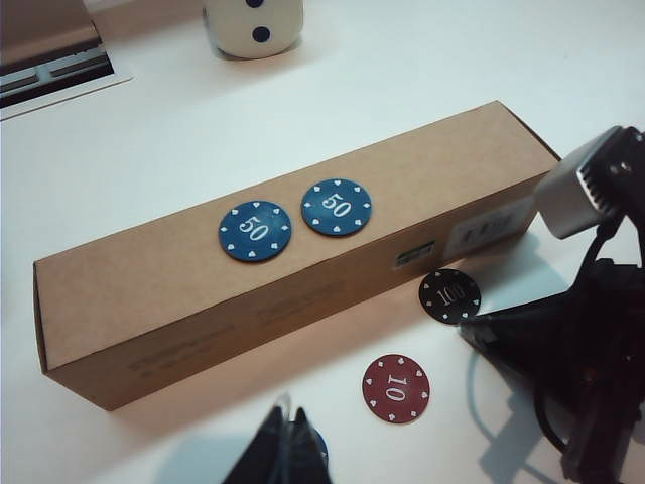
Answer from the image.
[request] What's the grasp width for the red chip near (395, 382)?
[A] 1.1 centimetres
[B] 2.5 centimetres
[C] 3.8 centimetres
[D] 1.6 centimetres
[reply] C
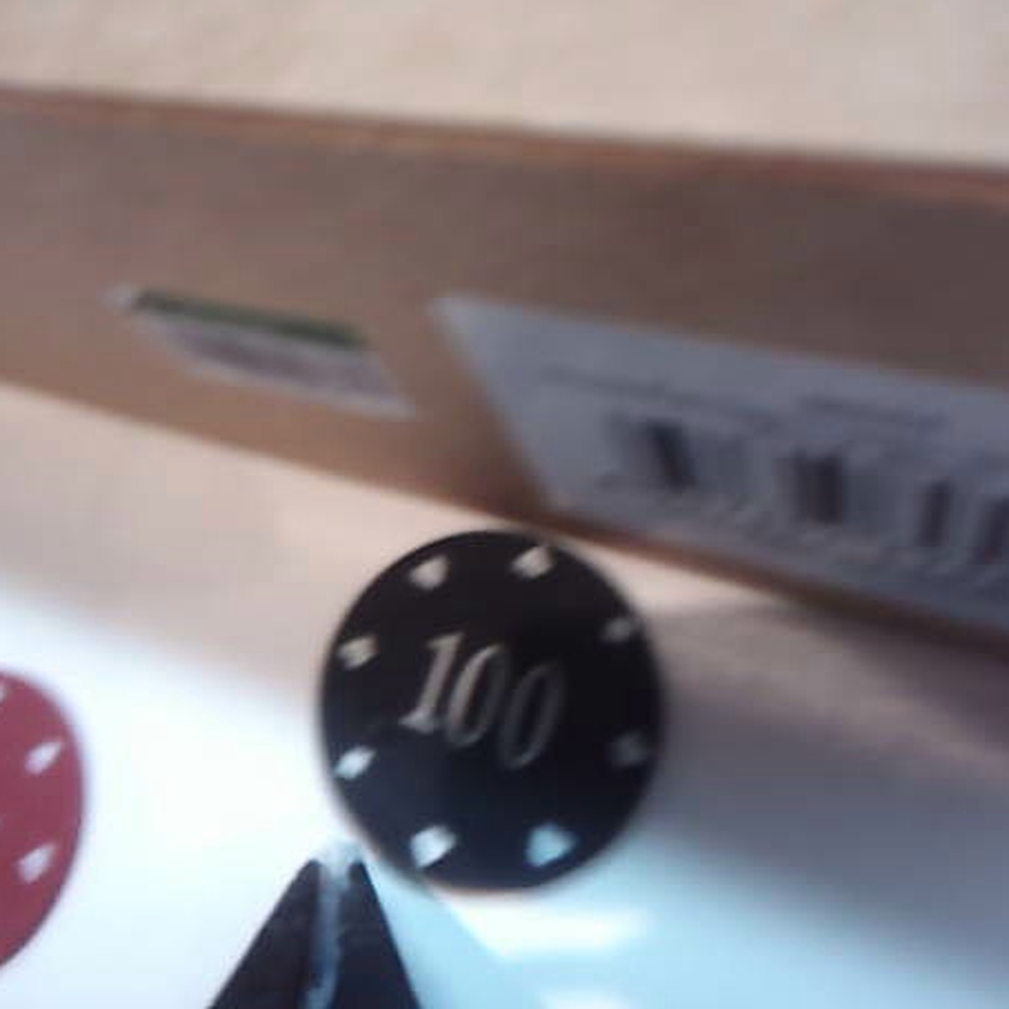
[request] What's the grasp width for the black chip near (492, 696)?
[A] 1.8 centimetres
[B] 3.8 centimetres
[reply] B
